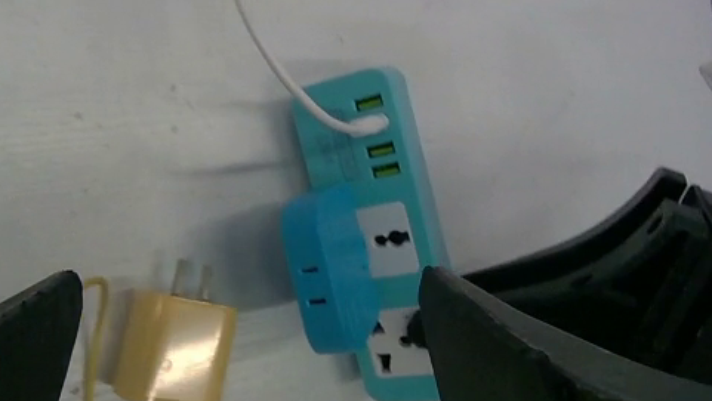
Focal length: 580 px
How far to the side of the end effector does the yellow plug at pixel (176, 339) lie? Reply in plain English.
Compared with the fingertips, the yellow plug at pixel (176, 339) sits off to the side by 0.033 meters to the left.
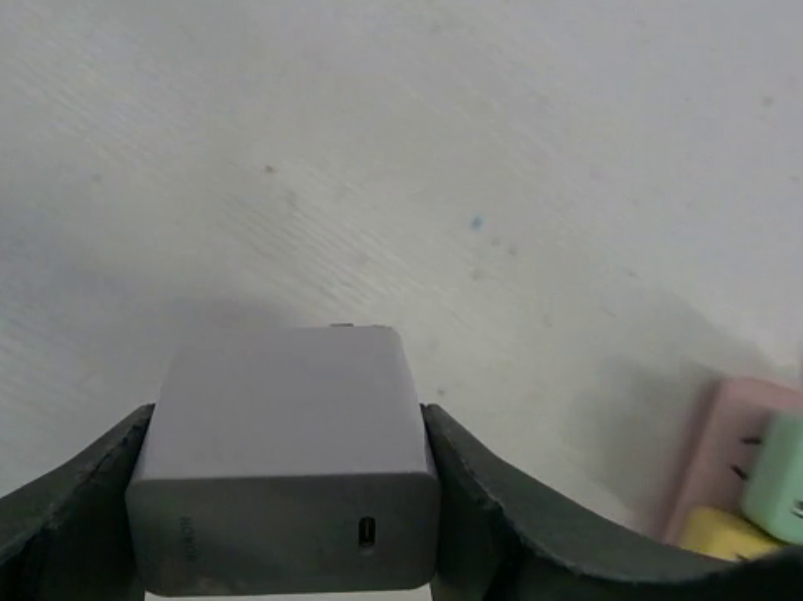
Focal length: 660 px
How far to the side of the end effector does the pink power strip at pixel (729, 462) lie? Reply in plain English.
Compared with the fingertips, the pink power strip at pixel (729, 462) sits off to the side by 0.148 meters to the right.
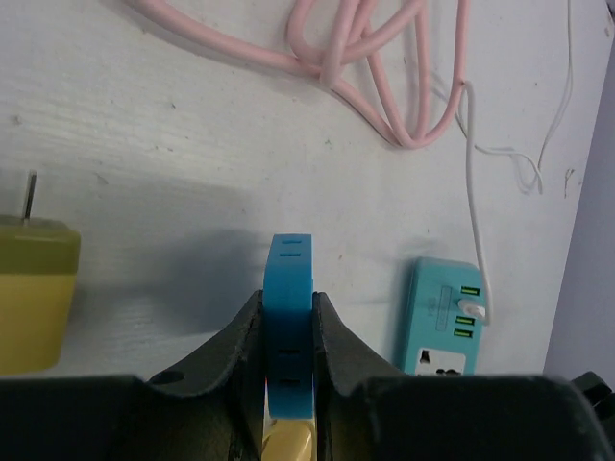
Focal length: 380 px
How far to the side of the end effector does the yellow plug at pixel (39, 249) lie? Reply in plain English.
Compared with the fingertips, the yellow plug at pixel (39, 249) sits off to the side by 0.071 meters to the left.
